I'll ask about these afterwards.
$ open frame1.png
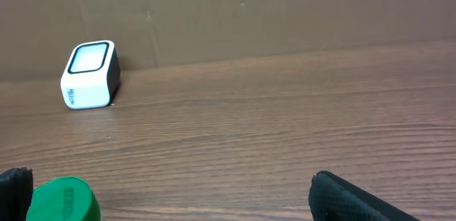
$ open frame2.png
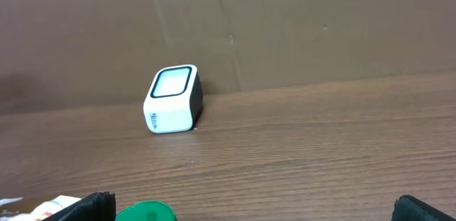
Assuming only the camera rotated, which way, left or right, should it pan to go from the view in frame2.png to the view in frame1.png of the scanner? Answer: right
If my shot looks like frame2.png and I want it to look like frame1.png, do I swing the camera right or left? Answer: right
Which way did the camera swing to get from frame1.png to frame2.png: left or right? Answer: left
